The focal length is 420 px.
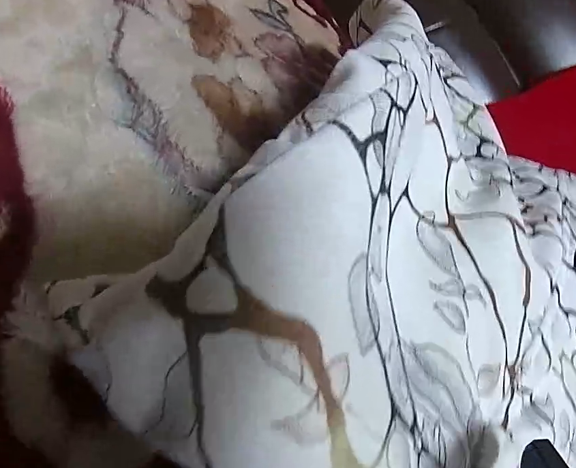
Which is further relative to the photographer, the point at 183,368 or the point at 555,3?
the point at 555,3

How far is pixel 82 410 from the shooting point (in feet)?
0.324

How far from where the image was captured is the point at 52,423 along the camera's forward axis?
9.2cm

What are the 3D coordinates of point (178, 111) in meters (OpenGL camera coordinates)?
(-0.047, 0.053, -0.169)

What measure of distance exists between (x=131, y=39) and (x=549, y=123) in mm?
546

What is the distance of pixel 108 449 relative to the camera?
0.098 m

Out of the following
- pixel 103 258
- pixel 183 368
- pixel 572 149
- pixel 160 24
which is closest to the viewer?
pixel 183 368

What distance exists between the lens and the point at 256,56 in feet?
0.794

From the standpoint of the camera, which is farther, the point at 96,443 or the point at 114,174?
the point at 114,174

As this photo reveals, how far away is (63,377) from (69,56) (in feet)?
0.366

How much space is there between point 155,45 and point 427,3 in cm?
46.5

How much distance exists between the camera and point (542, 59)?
0.511 m

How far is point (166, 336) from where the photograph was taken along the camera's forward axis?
0.088m

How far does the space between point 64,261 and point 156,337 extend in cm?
4.7

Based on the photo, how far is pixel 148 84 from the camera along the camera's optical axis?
16.1cm

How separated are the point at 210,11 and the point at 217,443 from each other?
0.765 ft

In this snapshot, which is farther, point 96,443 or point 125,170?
point 125,170

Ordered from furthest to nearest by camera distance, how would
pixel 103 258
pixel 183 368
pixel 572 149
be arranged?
pixel 572 149, pixel 103 258, pixel 183 368

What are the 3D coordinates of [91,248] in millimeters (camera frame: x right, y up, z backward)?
(-61, -2, -119)

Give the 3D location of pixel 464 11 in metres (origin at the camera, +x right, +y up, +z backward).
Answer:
(0.230, 0.343, -0.516)

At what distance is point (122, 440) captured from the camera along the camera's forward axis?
10.1 cm

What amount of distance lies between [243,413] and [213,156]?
11.4 centimetres

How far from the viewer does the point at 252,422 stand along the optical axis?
0.280ft
